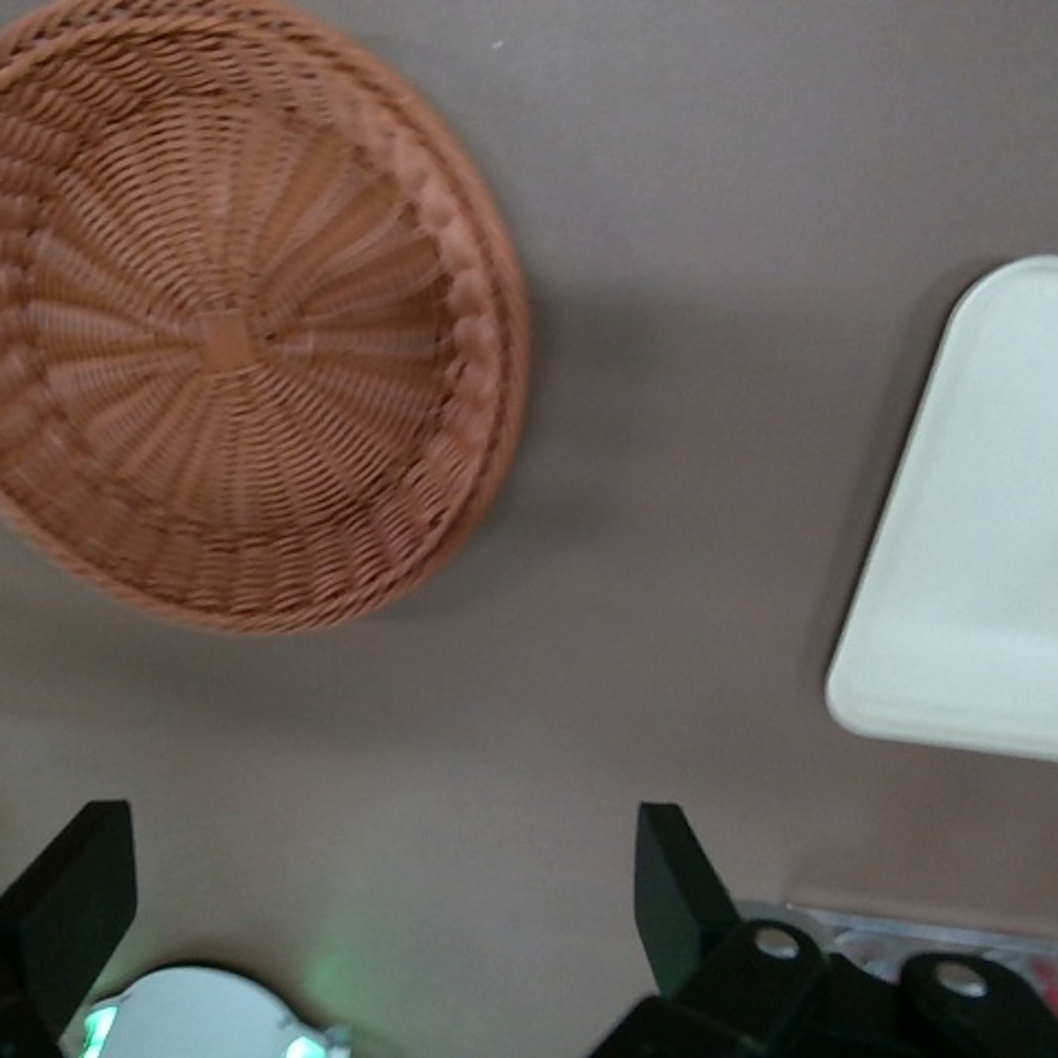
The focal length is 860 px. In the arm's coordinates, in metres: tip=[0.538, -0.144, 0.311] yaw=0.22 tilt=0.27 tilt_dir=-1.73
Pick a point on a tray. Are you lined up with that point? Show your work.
Tray: at (1045, 574)
Going straight down, the gripper lands at: (480, 432)
Error right in the picture: about 0.300 m
Error up in the picture: about -0.090 m
Picture right, in the arm's axes = (cos(yaw), sin(yaw)) = (cos(0.22), sin(0.22)) = (0.976, 0.218)
Picture up, in the arm's axes = (-sin(yaw), cos(yaw)) = (-0.218, 0.976)
Move = error right * picture right + error up * picture up = 0.300 * (0.976, 0.218) + (-0.090) * (-0.218, 0.976) = (0.312, -0.022) m
Goal = tip + move = (0.538, -0.144) + (0.312, -0.022) = (0.850, -0.166) m
Distance to move = sqrt(0.312^2 + (-0.022)^2) = 0.313 m
Lined up (within 0.02 m)? 0.313 >= 0.02, so no
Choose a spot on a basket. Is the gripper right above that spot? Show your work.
Basket: at (206, 331)
Going straight down, the gripper lands at: (480, 432)
Error right in the picture: about -0.142 m
Error up in the picture: about 0.038 m
Picture right, in the arm's axes = (cos(yaw), sin(yaw)) = (cos(0.22), sin(0.22)) = (0.976, 0.218)
Picture up, in the arm's axes = (-sin(yaw), cos(yaw)) = (-0.218, 0.976)
Move = error right * picture right + error up * picture up = -0.142 * (0.976, 0.218) + 0.038 * (-0.218, 0.976) = (-0.147, 0.006) m
Goal = tip + move = (0.538, -0.144) + (-0.147, 0.006) = (0.391, -0.138) m
Distance to move = sqrt((-0.147)^2 + 0.006^2) = 0.147 m
Lined up (within 0.02 m)? 0.147 >= 0.02, so no
